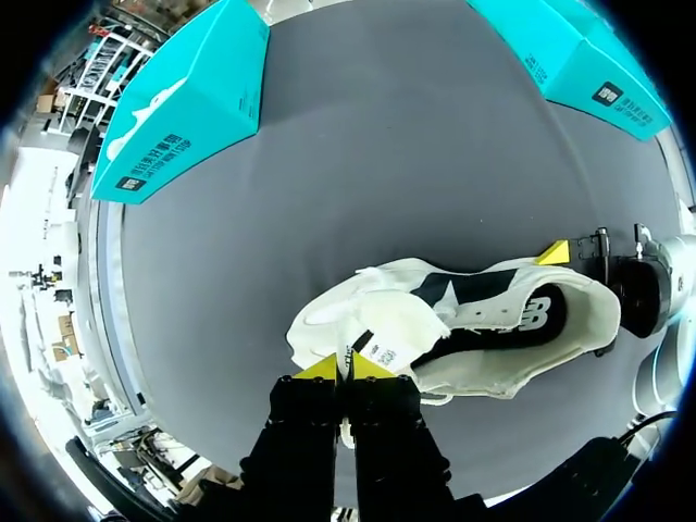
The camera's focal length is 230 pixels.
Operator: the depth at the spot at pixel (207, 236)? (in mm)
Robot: ~279 mm
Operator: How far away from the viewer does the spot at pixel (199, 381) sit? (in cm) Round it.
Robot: ~31 cm
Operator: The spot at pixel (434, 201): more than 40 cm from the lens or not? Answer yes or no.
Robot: No
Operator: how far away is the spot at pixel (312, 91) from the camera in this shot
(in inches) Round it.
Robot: ~9 in
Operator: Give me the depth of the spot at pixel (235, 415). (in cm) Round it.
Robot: ~29 cm
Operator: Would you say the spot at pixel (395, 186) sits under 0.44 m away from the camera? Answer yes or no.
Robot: Yes
